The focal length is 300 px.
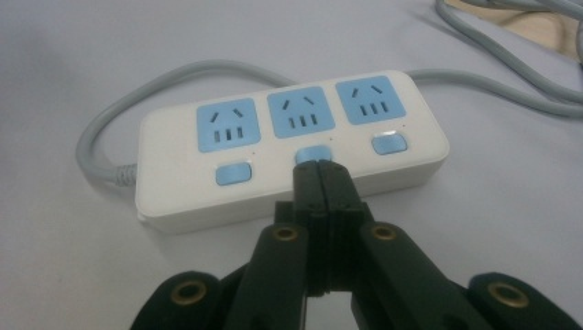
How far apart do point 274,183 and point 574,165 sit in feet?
0.61

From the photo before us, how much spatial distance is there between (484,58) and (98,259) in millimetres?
299

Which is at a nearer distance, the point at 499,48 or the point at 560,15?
the point at 499,48

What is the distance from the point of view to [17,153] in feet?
0.64

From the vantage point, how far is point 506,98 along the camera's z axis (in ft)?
0.69

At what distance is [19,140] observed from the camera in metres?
0.20

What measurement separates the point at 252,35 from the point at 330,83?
0.11m

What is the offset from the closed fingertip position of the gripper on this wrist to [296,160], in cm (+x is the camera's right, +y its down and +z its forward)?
(-0.6, -1.1, 4.1)

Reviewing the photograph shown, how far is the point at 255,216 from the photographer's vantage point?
164 mm

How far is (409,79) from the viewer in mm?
184

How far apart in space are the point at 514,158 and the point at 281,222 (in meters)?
0.18

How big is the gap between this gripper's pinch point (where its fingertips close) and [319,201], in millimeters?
26

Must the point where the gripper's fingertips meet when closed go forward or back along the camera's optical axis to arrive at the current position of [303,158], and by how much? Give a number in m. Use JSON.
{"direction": "forward", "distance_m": 0.040}

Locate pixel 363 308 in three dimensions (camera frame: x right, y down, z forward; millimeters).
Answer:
(18, 34, 71)

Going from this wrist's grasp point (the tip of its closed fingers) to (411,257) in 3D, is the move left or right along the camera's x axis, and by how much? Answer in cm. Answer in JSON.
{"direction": "right", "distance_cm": 1.7}

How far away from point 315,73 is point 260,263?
0.19 metres

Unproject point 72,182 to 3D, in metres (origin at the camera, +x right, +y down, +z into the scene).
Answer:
(-0.136, 0.010, 0.184)

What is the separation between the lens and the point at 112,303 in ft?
0.49

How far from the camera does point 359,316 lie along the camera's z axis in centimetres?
7.3

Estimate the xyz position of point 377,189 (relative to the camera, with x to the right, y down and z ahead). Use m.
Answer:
(0.049, 0.013, 0.169)

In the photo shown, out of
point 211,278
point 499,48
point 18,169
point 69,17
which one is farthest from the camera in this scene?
point 69,17

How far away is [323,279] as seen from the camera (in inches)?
3.23

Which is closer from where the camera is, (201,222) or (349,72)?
(201,222)

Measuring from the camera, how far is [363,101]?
0.570 ft

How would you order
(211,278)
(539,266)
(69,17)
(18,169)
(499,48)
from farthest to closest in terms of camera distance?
(69,17) > (499,48) > (18,169) > (539,266) > (211,278)

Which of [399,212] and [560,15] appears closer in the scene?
[399,212]

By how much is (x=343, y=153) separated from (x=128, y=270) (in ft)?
0.42
